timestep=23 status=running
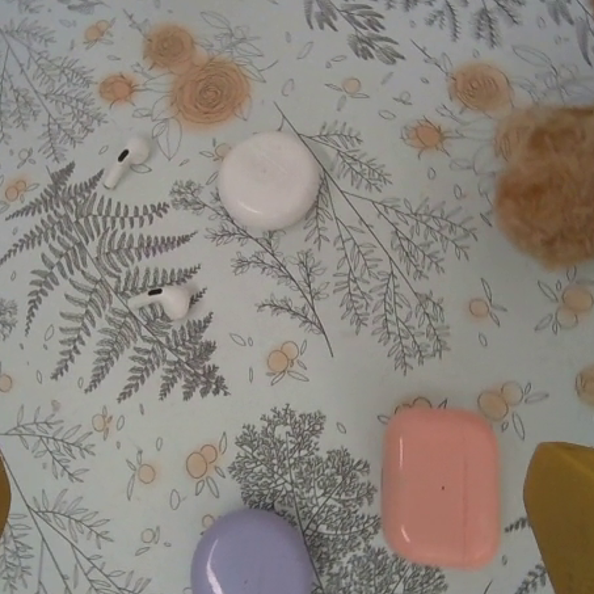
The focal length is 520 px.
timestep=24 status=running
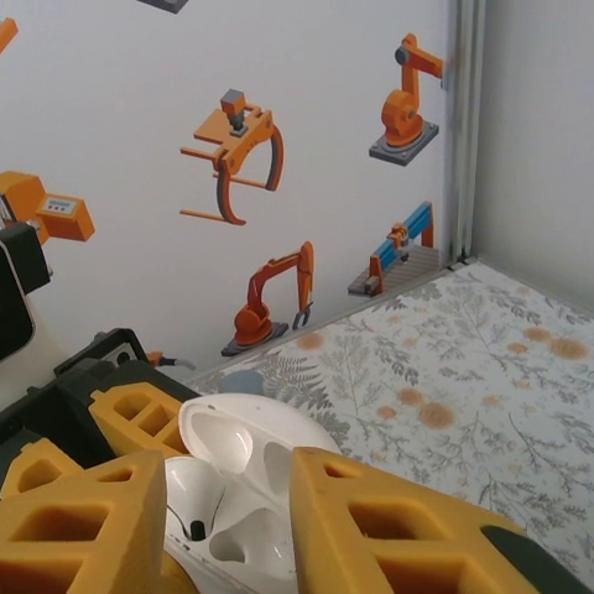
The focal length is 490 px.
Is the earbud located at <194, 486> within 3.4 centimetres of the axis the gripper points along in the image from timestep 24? Yes.
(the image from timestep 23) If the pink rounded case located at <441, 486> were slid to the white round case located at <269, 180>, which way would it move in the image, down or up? up
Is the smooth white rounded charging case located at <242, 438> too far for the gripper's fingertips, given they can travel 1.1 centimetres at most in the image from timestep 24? Yes.
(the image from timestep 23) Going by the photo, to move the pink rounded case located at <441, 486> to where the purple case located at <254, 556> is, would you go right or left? left
